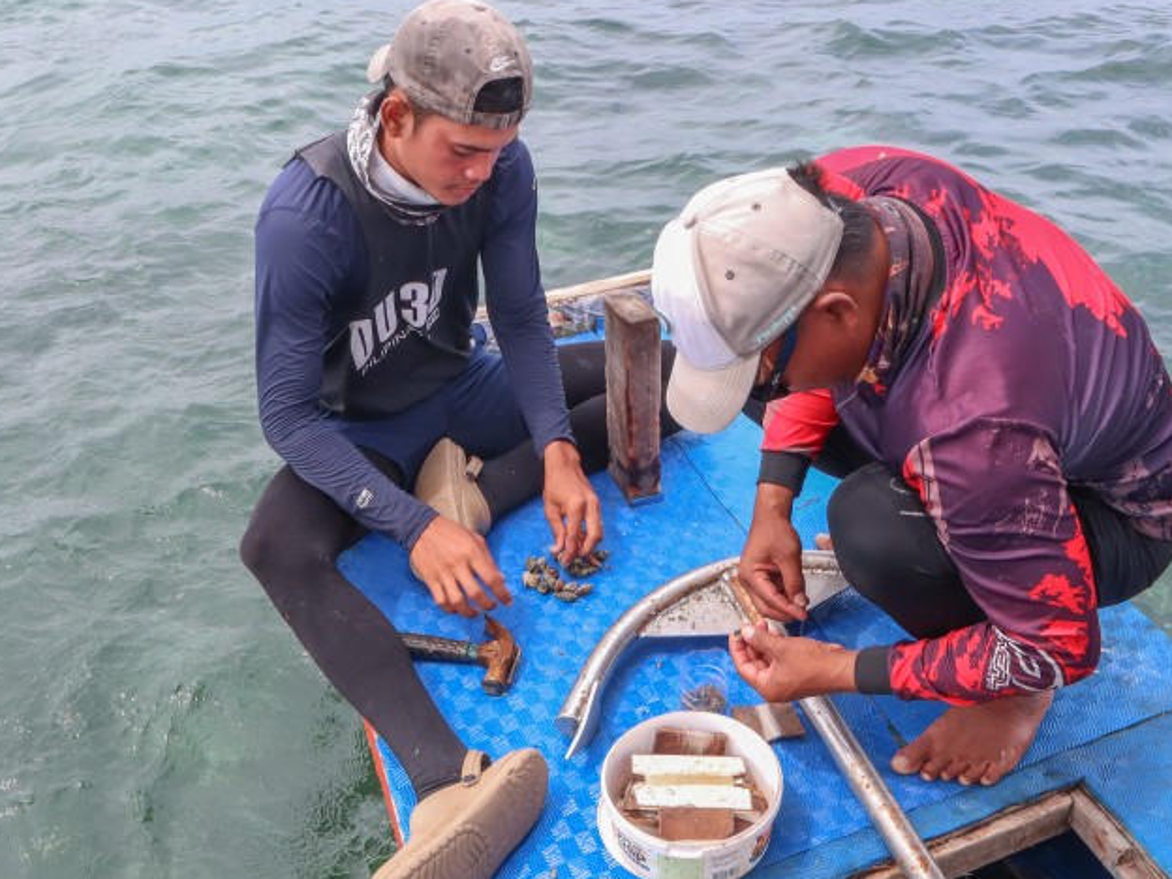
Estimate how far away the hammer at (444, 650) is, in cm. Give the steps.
Opposite edges: (401, 633), (513, 684)
Actual span parallel to the image plane ≈ 31.5 cm
Apparent span = √((513 − 401)² + (684 − 633)²) = 123 px
Focal length ≈ 1120 px
Depth = focal length × actual span / apparent span = 1120 × 31.5 / 123 = 286.8 cm
